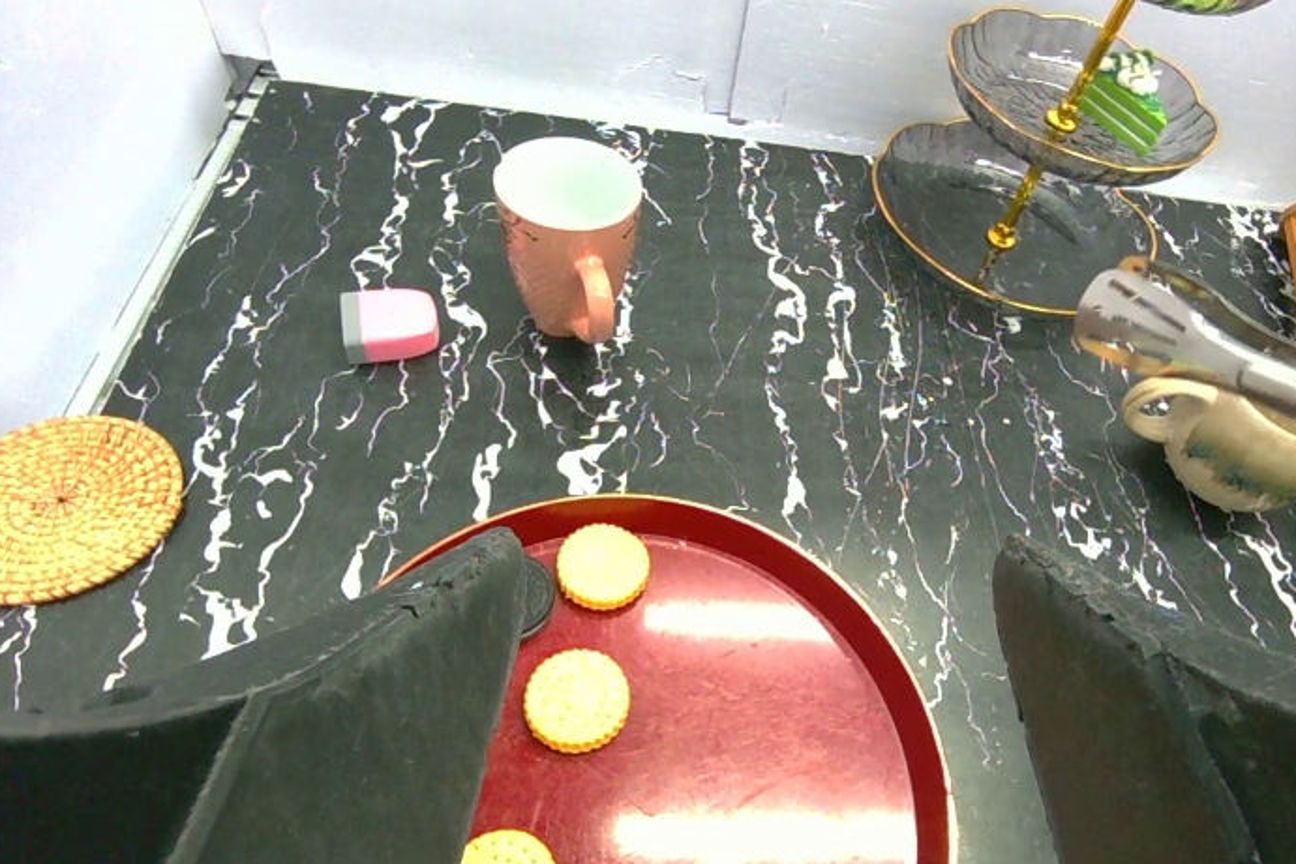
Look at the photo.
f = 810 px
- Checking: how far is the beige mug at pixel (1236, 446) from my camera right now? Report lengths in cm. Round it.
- 49 cm
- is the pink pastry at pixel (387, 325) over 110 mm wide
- no
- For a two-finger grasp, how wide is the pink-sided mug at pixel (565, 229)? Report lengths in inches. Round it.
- 3 in
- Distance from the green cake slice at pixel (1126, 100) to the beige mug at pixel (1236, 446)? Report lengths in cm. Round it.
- 26 cm
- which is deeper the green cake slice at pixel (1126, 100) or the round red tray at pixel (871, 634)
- the green cake slice
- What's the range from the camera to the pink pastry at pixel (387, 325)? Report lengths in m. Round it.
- 0.47 m
